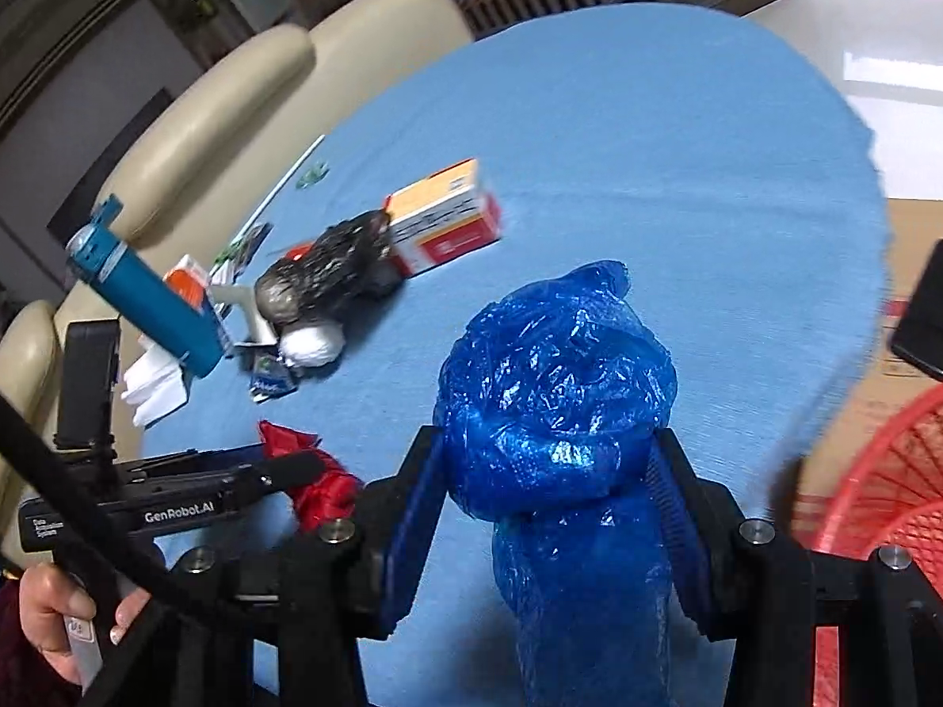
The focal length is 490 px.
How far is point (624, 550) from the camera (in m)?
0.108
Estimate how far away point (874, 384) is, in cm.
33.0
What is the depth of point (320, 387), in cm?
33.8
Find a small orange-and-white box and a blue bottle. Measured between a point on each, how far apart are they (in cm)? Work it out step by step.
Small orange-and-white box: at (446, 216), depth ≈ 32.9 cm
Blue bottle: at (169, 334), depth ≈ 40.9 cm
Offset in the image plane ≈ 34.3 cm
Depth offset = 40.9 - 32.9 = 8.0 cm
Total distance = √(offset in the image plane² + depth offset²) = √(34.3² + 8.0²) = 35.2 cm
